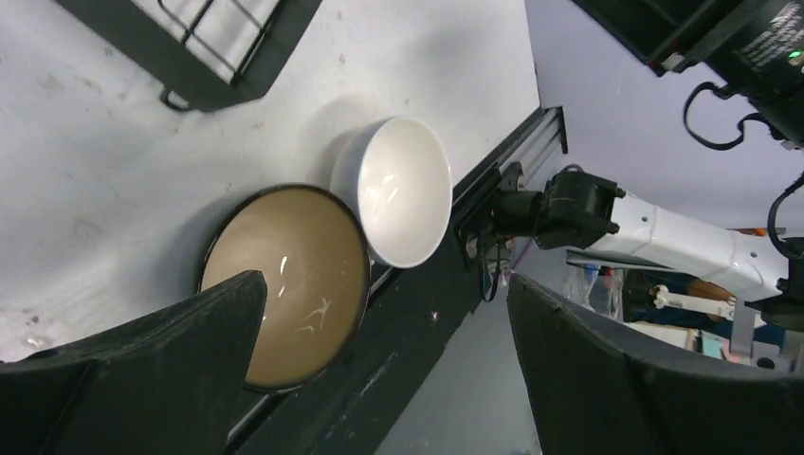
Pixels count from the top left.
Is the brown bowl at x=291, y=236 left or right of the gripper, and by how much, in inches? No need to be exact. left by 3
Along the line the hand is pointing, how far ahead of the fingertips does the brown bowl lie, in inches? No need to be exact. Leave out the unit. 4
